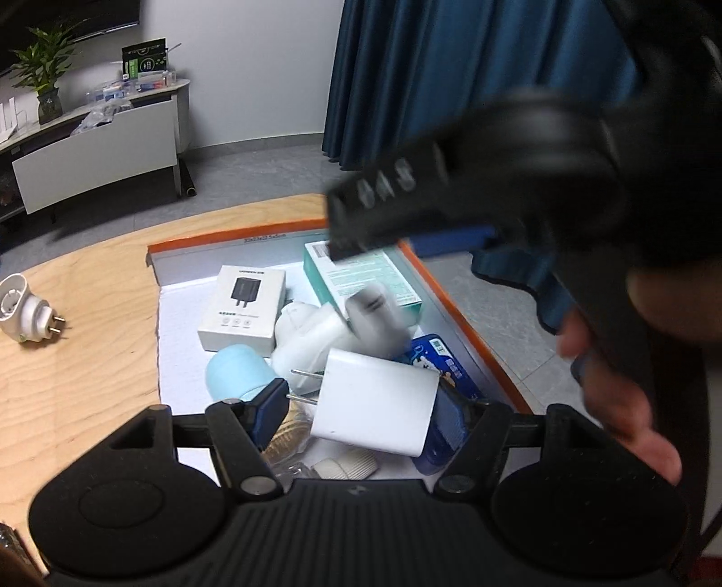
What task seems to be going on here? A gripper is picking up or placing a white plug-in device at an open box of small items.
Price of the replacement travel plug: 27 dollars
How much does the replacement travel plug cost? 27 dollars
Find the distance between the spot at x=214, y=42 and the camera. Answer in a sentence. The depth is 990 millimeters.
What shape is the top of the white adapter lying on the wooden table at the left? Round
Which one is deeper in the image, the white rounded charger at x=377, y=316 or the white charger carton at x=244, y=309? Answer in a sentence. The white charger carton lies farther out.
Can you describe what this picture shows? A black gripper holds a white device with metal prongs over an open box of assorted small items on a wooden table, with a hand at the right and a blue curtain behind.
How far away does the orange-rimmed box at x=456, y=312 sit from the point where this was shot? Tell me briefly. Maybe 253 millimeters.
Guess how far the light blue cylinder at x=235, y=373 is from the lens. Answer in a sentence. The light blue cylinder at x=235, y=373 sits about 188 millimeters away.
